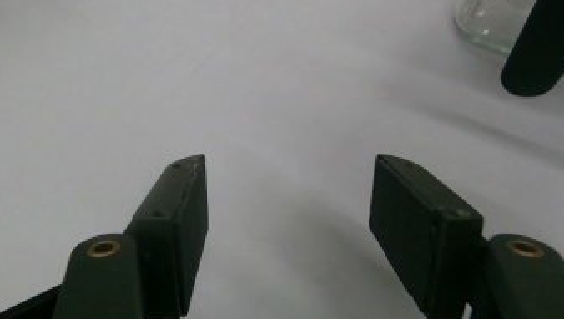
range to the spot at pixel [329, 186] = 137 mm
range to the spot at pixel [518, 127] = 142 mm
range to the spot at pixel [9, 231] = 142 mm
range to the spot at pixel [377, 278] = 118 mm
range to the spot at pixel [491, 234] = 121 mm
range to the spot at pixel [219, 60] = 181 mm
